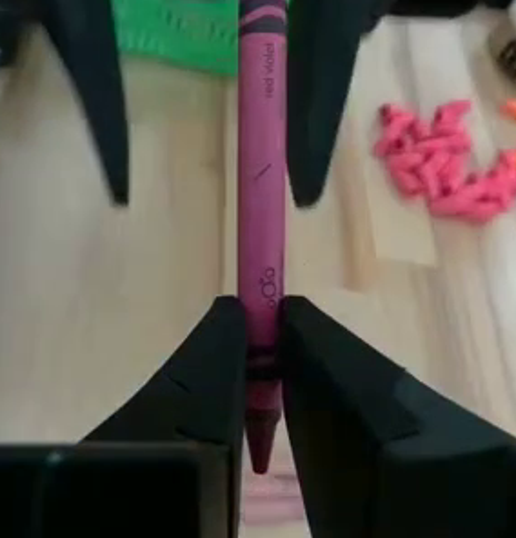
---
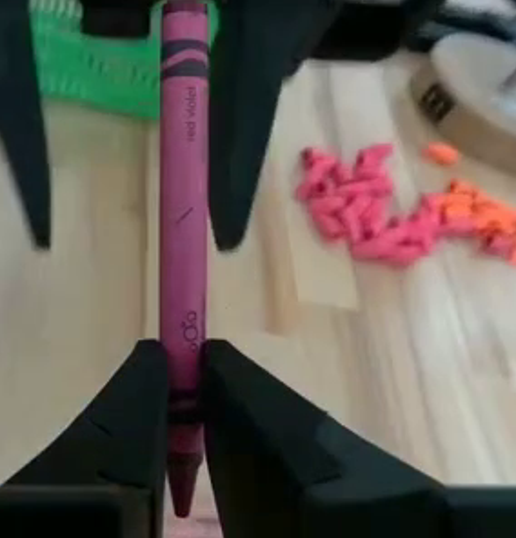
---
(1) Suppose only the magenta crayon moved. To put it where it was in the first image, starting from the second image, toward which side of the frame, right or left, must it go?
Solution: right
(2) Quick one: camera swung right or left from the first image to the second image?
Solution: right
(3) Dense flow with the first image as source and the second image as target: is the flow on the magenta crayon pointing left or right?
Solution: left
